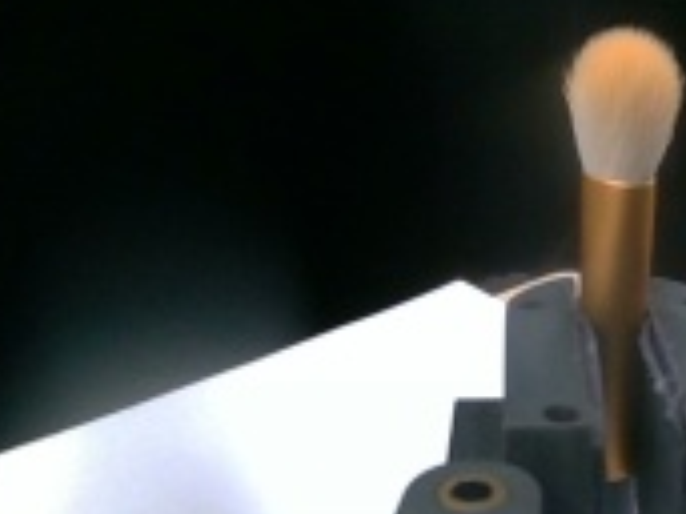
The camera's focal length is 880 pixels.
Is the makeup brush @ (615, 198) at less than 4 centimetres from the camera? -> No
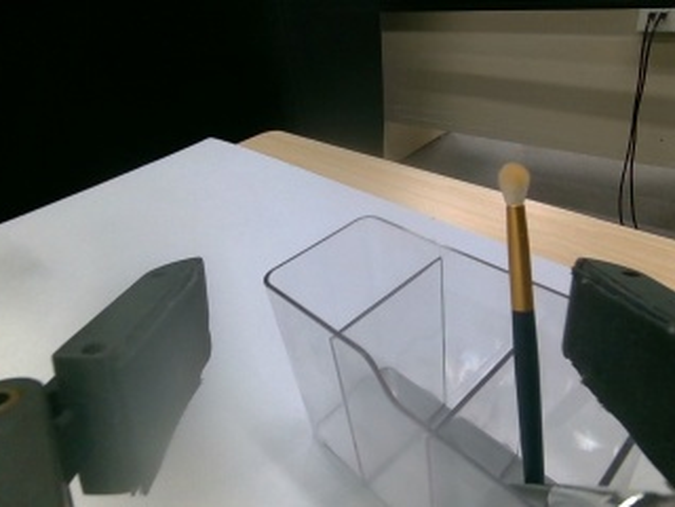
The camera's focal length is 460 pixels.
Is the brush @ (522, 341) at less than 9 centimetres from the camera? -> No
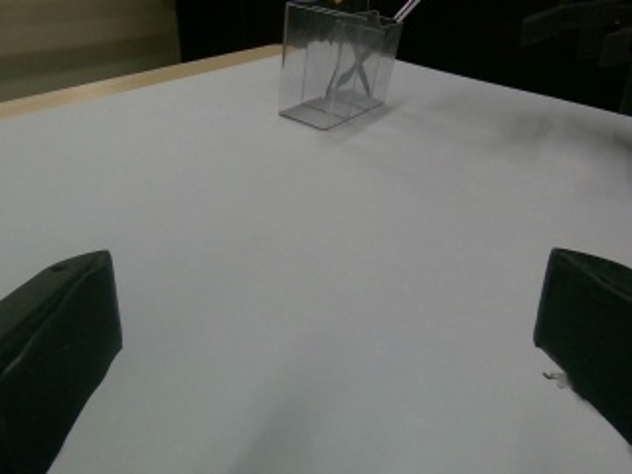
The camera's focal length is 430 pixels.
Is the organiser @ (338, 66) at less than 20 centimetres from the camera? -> No
